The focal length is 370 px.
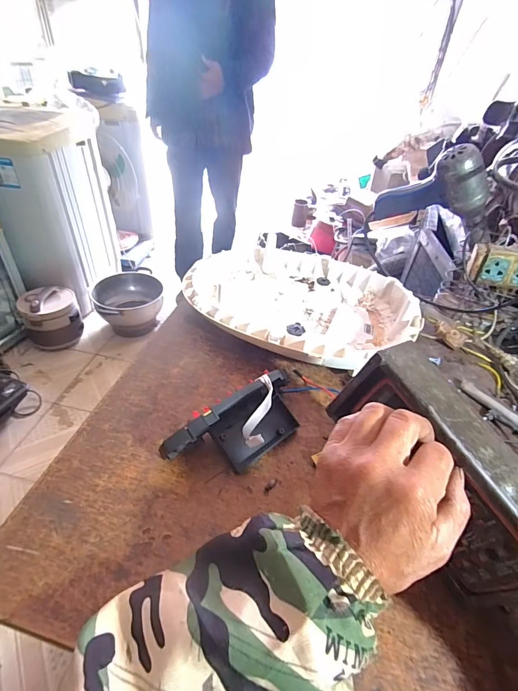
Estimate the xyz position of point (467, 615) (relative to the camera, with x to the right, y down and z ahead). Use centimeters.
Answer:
(17.3, 22.5, 30.5)

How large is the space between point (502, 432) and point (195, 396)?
1.276 feet

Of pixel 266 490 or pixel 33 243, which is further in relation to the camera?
pixel 33 243

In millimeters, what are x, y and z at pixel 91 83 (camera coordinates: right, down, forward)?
(-944, -1477, 2067)

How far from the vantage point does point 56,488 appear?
34.7 centimetres

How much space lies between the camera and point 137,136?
221.5 cm

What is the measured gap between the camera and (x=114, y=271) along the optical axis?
2045 mm

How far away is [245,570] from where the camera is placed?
0.808 ft

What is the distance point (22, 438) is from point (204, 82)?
166.5 centimetres

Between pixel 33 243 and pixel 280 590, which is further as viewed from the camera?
pixel 33 243

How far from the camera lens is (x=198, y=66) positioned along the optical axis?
1611 mm

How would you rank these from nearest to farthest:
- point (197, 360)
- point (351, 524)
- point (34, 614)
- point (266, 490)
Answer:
1. point (351, 524)
2. point (34, 614)
3. point (266, 490)
4. point (197, 360)

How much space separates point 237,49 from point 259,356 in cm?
164.8

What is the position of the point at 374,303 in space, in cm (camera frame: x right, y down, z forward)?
(19.5, -7.0, 61.7)

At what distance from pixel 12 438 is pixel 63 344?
1.597ft

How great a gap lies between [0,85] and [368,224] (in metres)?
2.256

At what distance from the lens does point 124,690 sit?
217 mm

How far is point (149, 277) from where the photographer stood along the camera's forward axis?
5.988ft

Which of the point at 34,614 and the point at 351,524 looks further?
the point at 34,614

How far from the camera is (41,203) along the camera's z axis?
4.919 ft

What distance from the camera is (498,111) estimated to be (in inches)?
16.79

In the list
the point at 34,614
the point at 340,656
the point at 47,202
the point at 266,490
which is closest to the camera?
the point at 340,656
